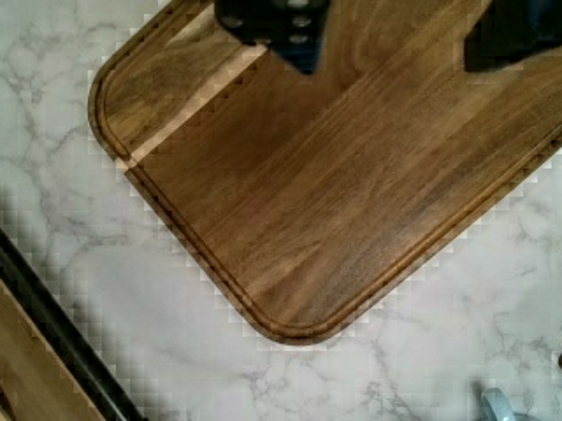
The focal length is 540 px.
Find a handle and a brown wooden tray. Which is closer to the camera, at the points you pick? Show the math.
Handle: at (20, 290), depth ≈ 39.5 cm
Brown wooden tray: at (345, 176), depth ≈ 45.5 cm
Compare the depths: 39.5 < 45.5
Answer: handle
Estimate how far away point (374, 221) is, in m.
0.45
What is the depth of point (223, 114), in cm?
46.9
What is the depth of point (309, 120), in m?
0.46
